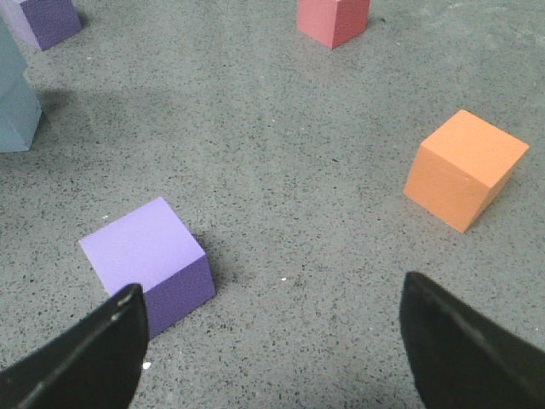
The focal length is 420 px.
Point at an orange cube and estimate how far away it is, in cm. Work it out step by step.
Position in the image: (466, 161)
Edge pixels: (431, 211), (490, 124)
Size in pixels = √((490 − 431)² + (211 − 124)²) = 105 px
True size ≈ 8.2 cm
Distance = focal length × true size / size in pixels = 420 × 8.2 / 105 = 32.8 cm
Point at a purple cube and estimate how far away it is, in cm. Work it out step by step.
Position in the image: (148, 249)
Edge pixels: (120, 218), (185, 315)
Size in pixels = √((185 − 120)² + (315 − 218)²) = 117 px
True size ≈ 8.2 cm
Distance = focal length × true size / size in pixels = 420 × 8.2 / 117 = 29.4 cm
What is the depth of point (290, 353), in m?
0.290
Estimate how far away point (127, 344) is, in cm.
9.8
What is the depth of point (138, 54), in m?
0.503
